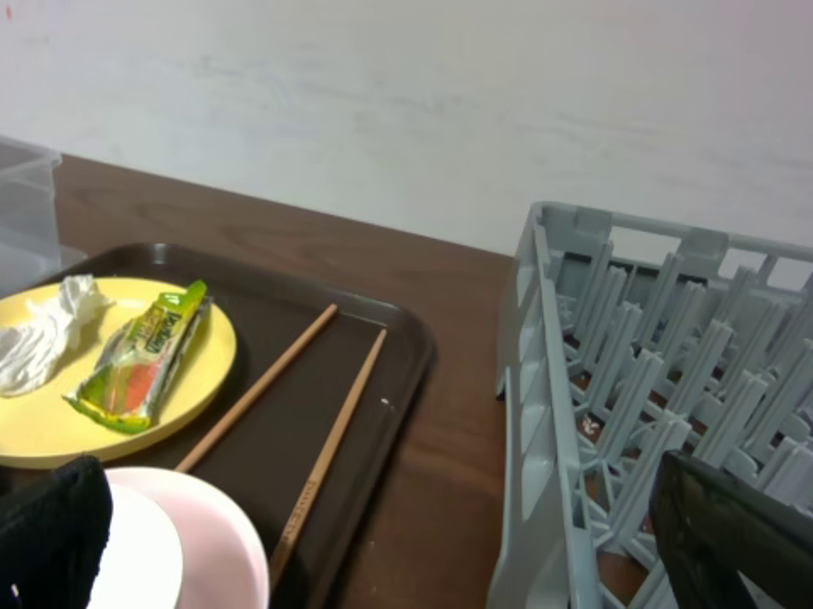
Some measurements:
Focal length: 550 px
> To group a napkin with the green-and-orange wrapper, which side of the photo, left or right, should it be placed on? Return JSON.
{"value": "left"}
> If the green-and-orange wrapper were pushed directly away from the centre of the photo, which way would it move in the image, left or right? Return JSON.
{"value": "left"}
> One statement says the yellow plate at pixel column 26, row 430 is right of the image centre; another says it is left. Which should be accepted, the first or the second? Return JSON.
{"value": "the second"}
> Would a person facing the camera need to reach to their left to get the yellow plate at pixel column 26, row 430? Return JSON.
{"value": "no"}
